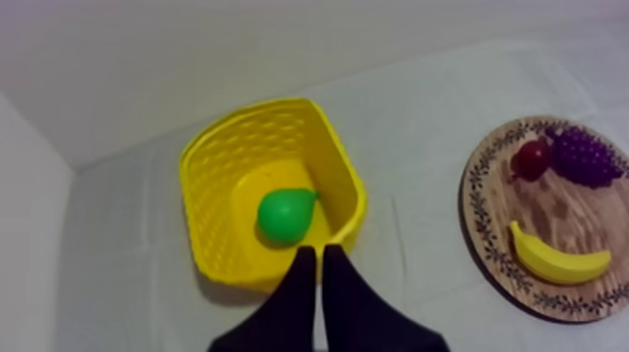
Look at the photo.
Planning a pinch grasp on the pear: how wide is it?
roughly 3 inches
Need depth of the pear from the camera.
roughly 17 inches
